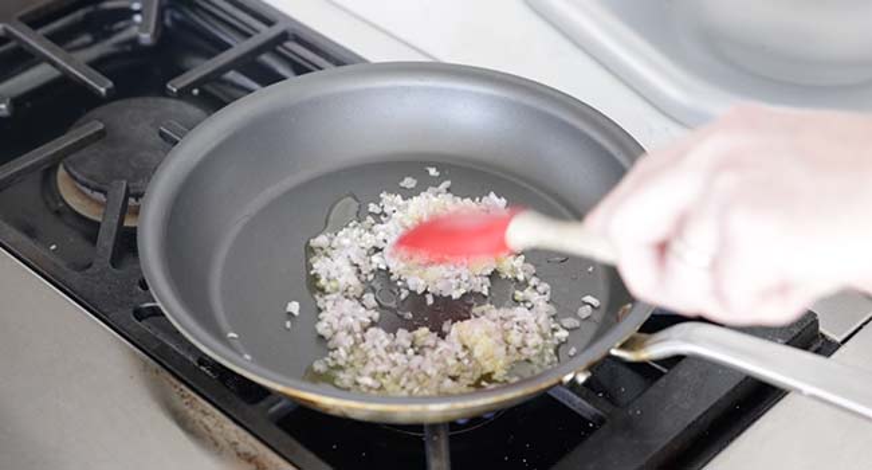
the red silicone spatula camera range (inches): 37.0
